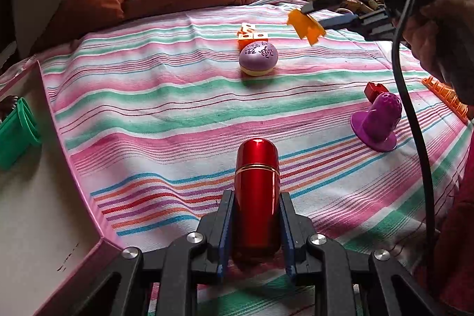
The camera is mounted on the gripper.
Sweeping your eyes across this photo in one direction, from which side, right or left, should you start so that the purple cone toy is seen before the red cylinder near x=256, y=195? Return JSON. Answer: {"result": "right"}
If two balls were rolled at equal speed straight from the camera, one to the red cylinder near x=256, y=195 and one to the purple cone toy, which object would be hit later, the purple cone toy or the red cylinder near x=256, y=195? Return JSON. Answer: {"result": "the purple cone toy"}
Scanning the photo from the right edge inward, does the red cylinder near x=256, y=195 show up later than the purple cone toy? Return JSON. Answer: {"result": "yes"}
